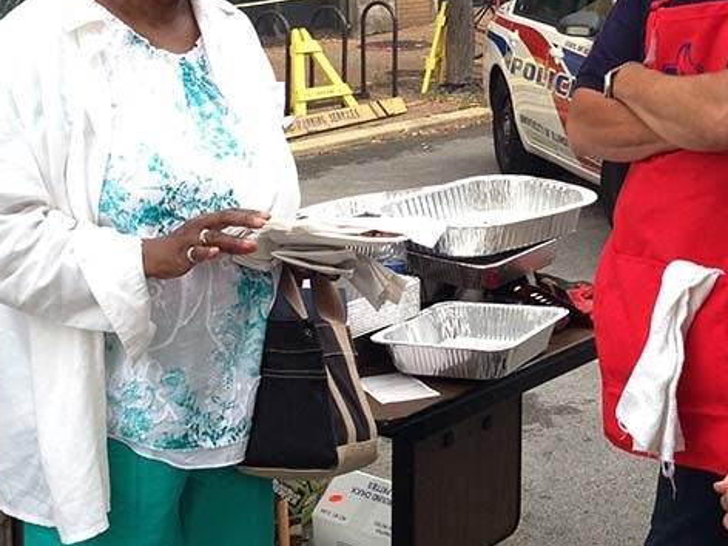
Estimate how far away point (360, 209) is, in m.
3.605
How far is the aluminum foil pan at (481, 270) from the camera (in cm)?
341.2
